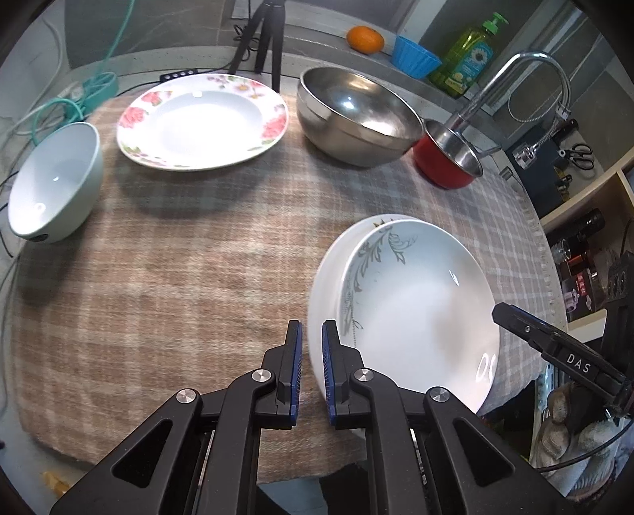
Report the depth difference of the spot at pixel column 391, row 157 with respect to the spot at pixel column 217, row 400. No need to be exact.
158 millimeters
Tell me: the spot at pixel column 406, row 312 or the spot at pixel column 381, row 85, which is nearer the camera?
The spot at pixel column 406, row 312
how far away is the spot at pixel column 187, row 96 from the camera in this shot
No need to be exact.
216 millimeters
Distance of the spot at pixel column 202, row 121 from camera < 140 millimeters?
No
